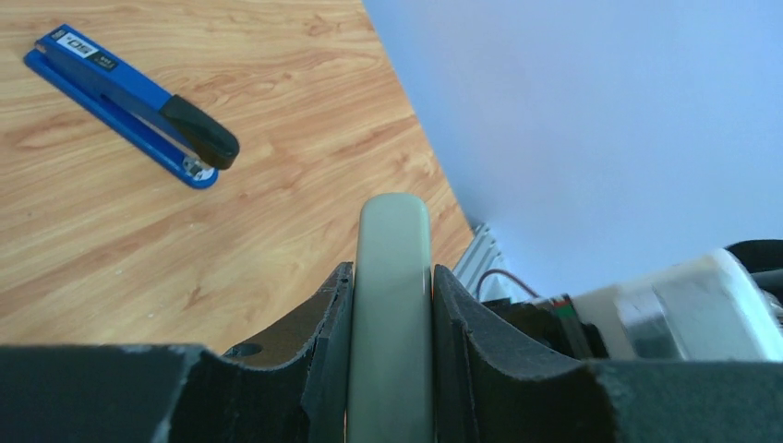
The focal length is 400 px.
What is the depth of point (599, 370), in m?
0.038
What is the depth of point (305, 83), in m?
0.514
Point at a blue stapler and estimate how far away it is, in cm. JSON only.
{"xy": [129, 102], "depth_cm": 30.5}
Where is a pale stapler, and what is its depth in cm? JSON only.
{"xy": [393, 232], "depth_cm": 13.8}
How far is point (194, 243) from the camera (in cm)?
34.8
